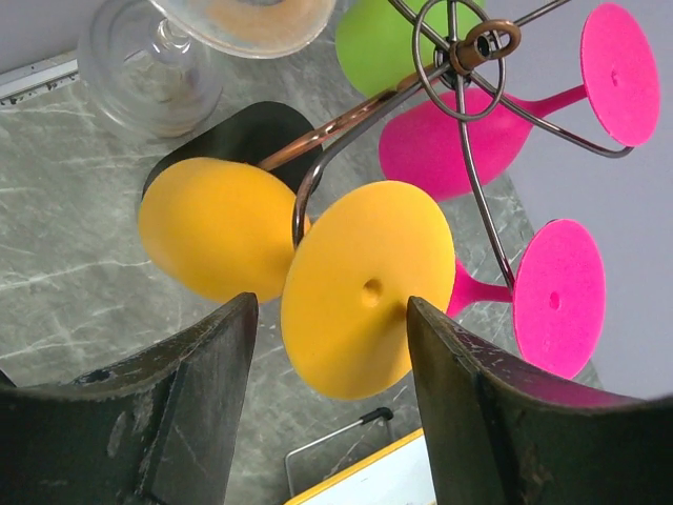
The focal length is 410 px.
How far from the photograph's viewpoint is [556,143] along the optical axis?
0.621m

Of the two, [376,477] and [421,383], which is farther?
[376,477]

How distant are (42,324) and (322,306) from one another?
13.66 inches

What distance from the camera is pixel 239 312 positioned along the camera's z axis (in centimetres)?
12.3

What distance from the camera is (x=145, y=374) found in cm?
7.6

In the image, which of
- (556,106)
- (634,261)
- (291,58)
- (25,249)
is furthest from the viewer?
(634,261)

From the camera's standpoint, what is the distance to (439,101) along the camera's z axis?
173 mm

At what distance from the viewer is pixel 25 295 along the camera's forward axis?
13.81 inches

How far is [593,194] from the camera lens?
24.61 inches

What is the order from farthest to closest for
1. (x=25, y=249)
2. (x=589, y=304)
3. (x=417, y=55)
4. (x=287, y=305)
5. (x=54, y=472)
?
(x=25, y=249) > (x=589, y=304) > (x=417, y=55) > (x=287, y=305) > (x=54, y=472)

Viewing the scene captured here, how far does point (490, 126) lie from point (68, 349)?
0.391 metres

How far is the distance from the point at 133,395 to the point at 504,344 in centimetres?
70.4

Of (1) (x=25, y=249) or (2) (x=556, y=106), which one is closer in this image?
(2) (x=556, y=106)

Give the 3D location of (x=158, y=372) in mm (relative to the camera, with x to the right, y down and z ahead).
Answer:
(-33, 22, 76)

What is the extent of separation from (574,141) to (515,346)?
55.8 centimetres

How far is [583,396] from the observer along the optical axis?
69 mm

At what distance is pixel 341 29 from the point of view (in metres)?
0.321

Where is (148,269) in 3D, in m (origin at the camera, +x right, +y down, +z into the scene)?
(-0.184, 0.014, 0.403)

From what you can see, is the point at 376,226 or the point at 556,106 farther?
the point at 556,106

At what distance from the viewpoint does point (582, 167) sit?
0.614m

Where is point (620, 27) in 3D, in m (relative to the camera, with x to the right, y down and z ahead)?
(0.149, -0.119, 0.213)

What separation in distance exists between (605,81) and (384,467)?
1.146 feet

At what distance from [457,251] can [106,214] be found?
0.476 metres
